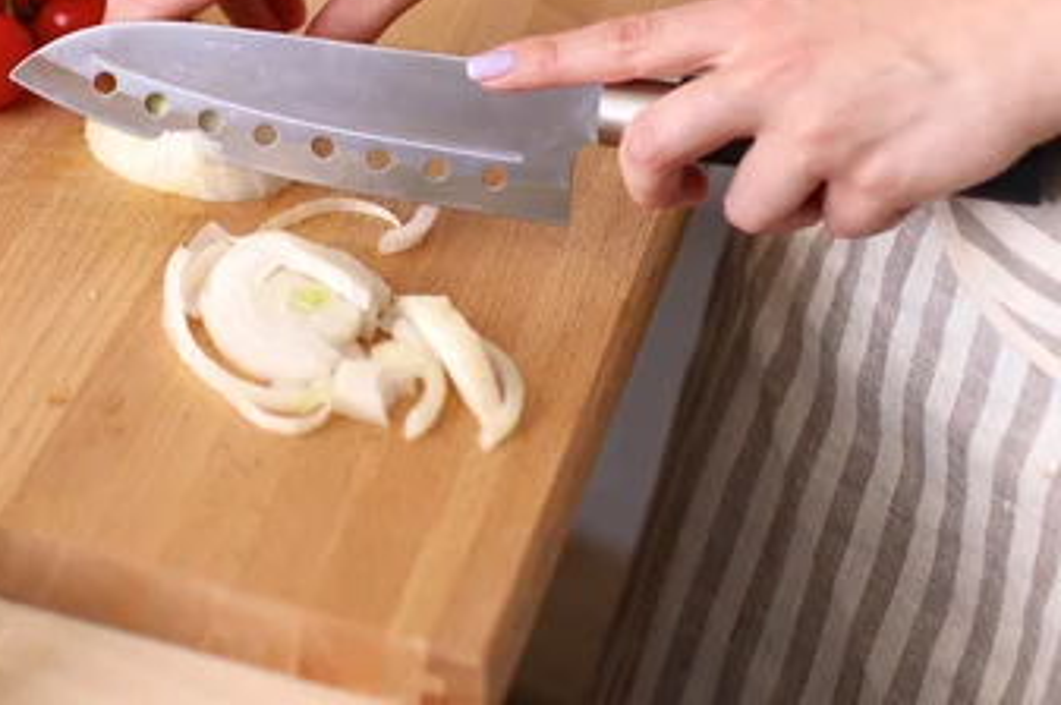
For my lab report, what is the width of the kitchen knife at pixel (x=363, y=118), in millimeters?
Approximately 40 millimeters.
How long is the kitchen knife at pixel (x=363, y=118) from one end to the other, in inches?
It comes to about 12.0 inches.
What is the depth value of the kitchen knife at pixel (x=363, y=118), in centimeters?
The depth is 102.6 centimeters.
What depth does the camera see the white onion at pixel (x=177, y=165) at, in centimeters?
Roughly 106.2 centimeters.
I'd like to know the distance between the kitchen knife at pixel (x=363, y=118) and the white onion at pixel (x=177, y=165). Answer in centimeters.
About 6.7 centimeters, straight-line.
